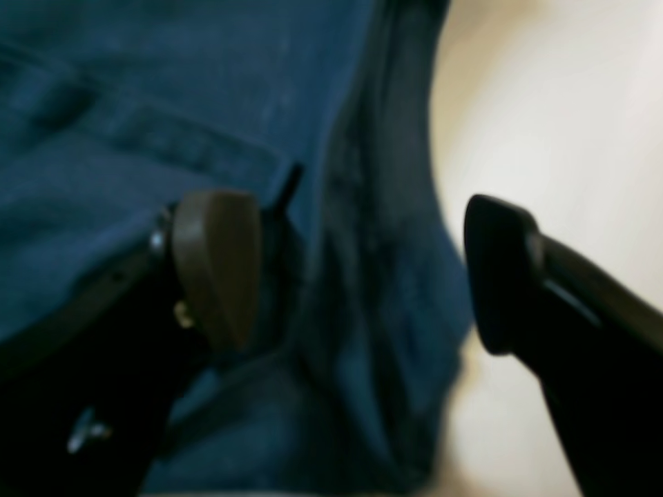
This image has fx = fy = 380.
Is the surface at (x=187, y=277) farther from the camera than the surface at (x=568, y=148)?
nope
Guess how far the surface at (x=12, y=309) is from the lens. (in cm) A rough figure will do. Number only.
11
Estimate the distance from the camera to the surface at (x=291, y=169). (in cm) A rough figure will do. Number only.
11
